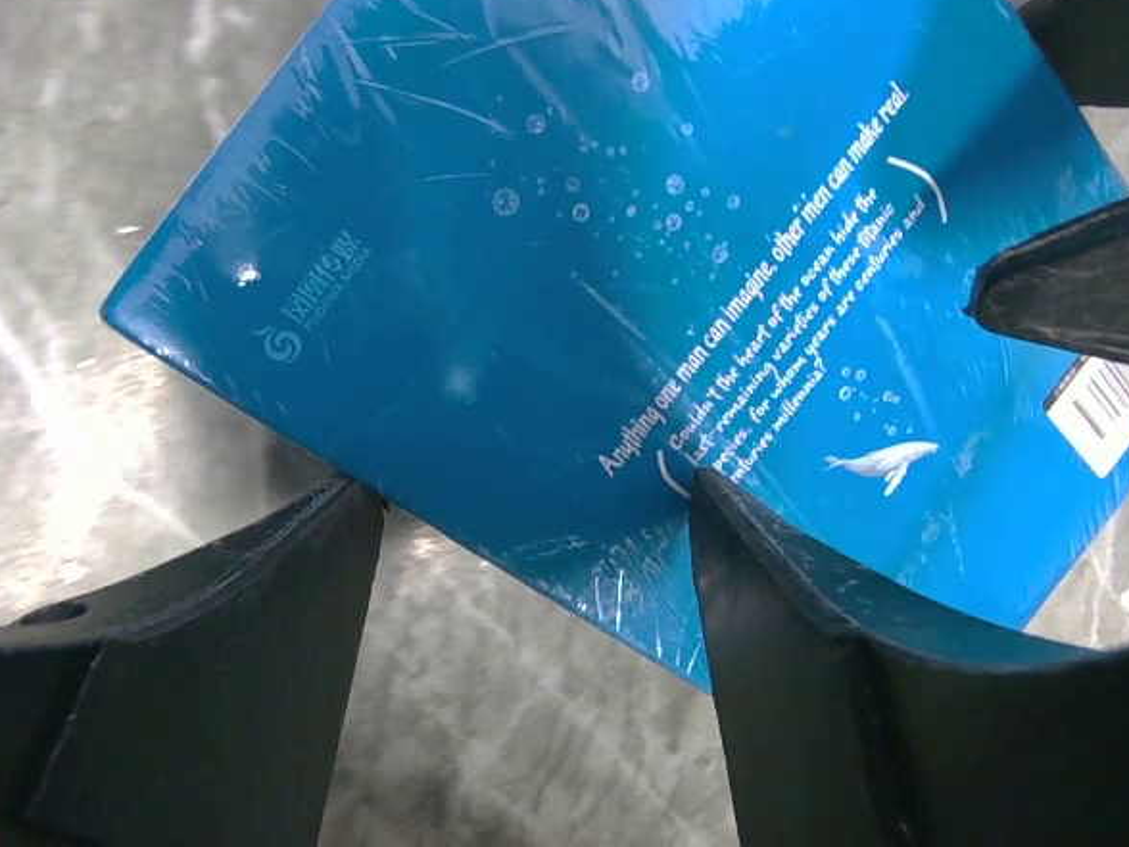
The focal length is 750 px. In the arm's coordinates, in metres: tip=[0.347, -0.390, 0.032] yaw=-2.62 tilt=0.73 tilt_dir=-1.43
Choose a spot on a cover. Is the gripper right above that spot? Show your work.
Cover: pixel (596, 212)
Going straight down, the gripper lands at: (535, 480)
Offset right in the image ≈ 0.009 m
Offset up in the image ≈ 0.051 m
Image right, in the arm's axes = (cos(yaw), sin(yaw)) = (cos(-2.62), sin(-2.62)) = (-0.867, -0.498)
Image up, in the arm's axes = (-sin(yaw), cos(yaw)) = (0.498, -0.867)
Move = offset right × image right + offset up × image up = 0.009 × (-0.867, -0.498) + 0.051 × (0.498, -0.867) = (0.018, -0.049) m
Target = tip + move = (0.347, -0.390) + (0.018, -0.049) = (0.365, -0.439) m
Length of the move = √(0.018² + (-0.049)²) = 0.052 m
Lined up (within 0.02 m)? 0.052 ≥ 0.02, so no
